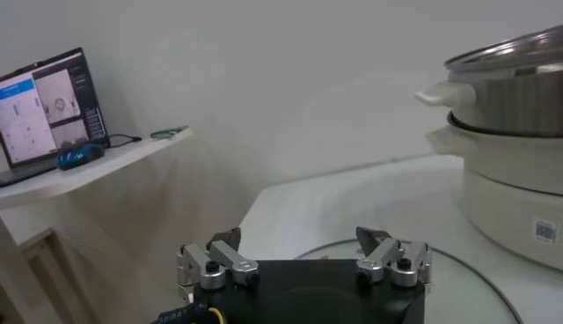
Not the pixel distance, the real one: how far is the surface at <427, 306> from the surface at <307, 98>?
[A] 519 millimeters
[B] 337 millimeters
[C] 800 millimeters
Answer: A
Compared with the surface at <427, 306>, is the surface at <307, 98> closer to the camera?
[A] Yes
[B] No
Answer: B
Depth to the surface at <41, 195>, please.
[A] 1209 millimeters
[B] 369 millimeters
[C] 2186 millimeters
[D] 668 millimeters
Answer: B
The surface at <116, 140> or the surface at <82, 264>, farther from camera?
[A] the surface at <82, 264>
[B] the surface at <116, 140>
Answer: A
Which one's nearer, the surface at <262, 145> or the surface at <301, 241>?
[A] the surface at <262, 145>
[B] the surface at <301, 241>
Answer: B
